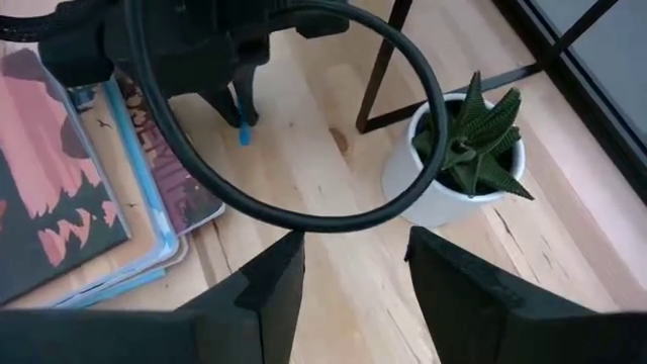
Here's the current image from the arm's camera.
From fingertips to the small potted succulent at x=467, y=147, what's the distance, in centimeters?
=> Something like 11.0 centimeters.
